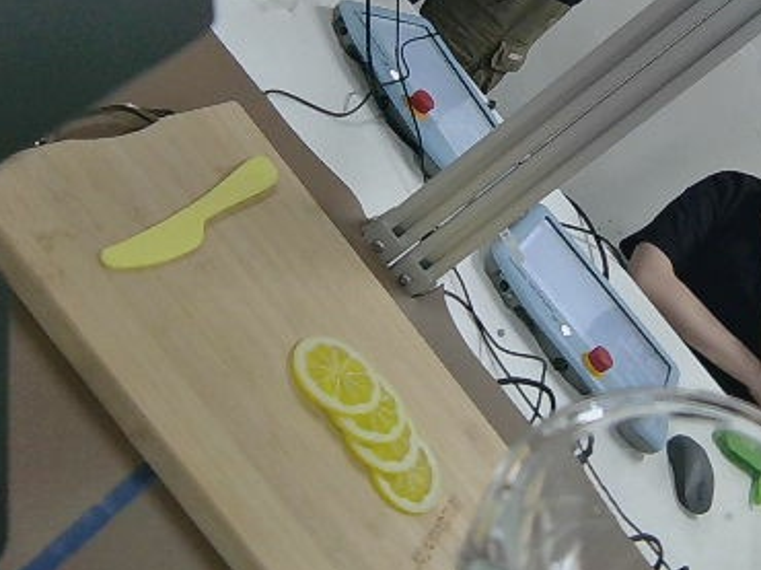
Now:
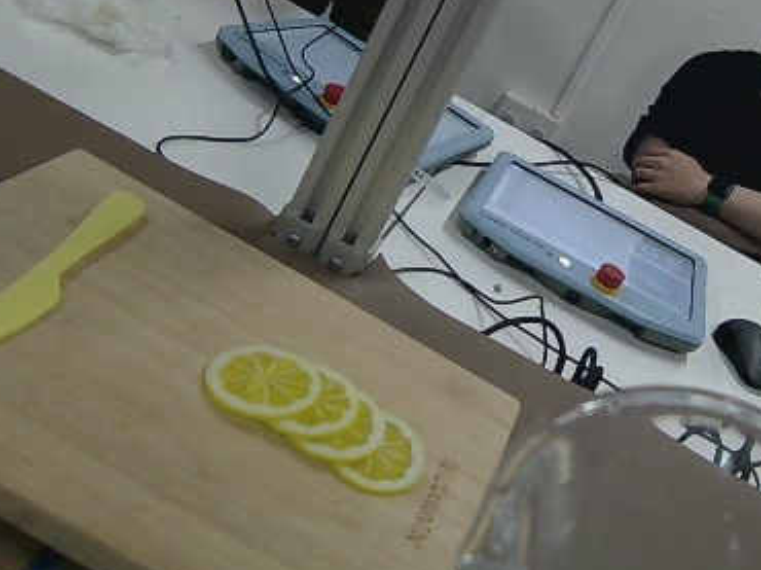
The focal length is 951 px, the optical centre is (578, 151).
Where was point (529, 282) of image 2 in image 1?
[528, 337]
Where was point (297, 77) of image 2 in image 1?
[394, 72]
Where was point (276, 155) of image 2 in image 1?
[358, 139]
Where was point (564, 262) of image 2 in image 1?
[565, 330]
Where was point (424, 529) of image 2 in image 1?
[426, 555]
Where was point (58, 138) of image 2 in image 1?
[222, 87]
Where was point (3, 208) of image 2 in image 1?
[172, 141]
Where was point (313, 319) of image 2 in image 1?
[381, 329]
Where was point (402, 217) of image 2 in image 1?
hidden
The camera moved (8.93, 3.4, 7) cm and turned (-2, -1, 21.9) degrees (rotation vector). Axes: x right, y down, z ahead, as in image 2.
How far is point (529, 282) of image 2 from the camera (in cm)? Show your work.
Same point in image 1: (528, 337)
Lens distortion: small
Corrected for the turn = (528, 337) rotated by (2, 1, -21.9) degrees = (611, 306)
Parallax in x = 611 - 529 = 82 px
Pixels from centre = 611 - 578 = 33 px
Depth = (focal length × move right - pixels from centre × move ahead) / parallax = (951 × 8.93 - 33 × 7) / 82 = (8492.43 - 231) / 82 = 8261.43 / 82 = 100.7 cm
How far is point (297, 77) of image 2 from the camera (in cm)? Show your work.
Same point in image 1: (394, 72)
Lens distortion: small
Corrected for the turn = (394, 72) rotated by (2, 1, -21.9) degrees = (388, 111)
Parallax in x = 388 - 297 = 91 px
Pixels from centre = 388 - 578 = -190 px
Depth = (focal length × move right - pixels from centre × move ahead) / parallax = (951 × 8.93 - (-190) × 7) / 91 = (8492.43 - (-1330)) / 91 = 9822.43 / 91 = 107.9 cm
